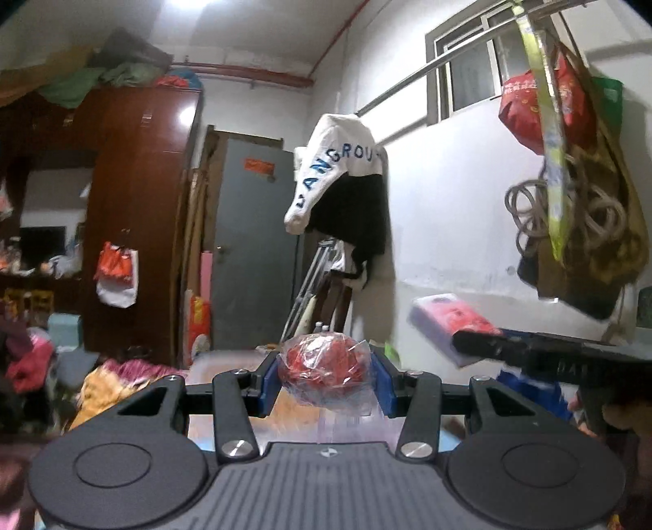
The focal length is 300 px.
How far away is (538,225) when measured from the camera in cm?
48.4

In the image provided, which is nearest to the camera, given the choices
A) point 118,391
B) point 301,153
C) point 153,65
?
point 118,391

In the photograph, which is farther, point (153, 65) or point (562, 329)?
point (153, 65)

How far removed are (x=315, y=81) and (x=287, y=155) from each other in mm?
921

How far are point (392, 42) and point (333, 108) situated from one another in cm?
84.6

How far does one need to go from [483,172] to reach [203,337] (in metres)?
2.335

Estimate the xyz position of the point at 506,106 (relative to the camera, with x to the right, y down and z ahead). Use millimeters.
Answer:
(437, -443, 540)

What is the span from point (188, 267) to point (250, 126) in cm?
151.1

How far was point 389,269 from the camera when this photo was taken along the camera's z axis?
1373 mm

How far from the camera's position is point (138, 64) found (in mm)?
1691

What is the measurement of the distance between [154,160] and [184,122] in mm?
388

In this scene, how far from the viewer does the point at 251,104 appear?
8.582ft

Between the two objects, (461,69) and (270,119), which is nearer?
(461,69)

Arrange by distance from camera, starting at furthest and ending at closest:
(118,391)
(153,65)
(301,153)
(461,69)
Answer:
1. (153,65)
2. (301,153)
3. (461,69)
4. (118,391)

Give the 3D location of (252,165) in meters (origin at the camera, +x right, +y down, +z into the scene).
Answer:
(-0.653, -1.109, 2.515)

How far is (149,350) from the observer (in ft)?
6.724

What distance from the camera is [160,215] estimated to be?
200.2cm

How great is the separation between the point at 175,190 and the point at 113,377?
62.31 inches

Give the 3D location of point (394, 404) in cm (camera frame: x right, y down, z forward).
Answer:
(2.7, 4.4, 11.0)

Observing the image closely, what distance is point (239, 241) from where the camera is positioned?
2.568 metres

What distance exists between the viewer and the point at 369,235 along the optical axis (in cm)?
135.7

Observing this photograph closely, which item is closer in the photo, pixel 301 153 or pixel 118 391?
pixel 118 391

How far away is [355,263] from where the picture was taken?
1412 mm
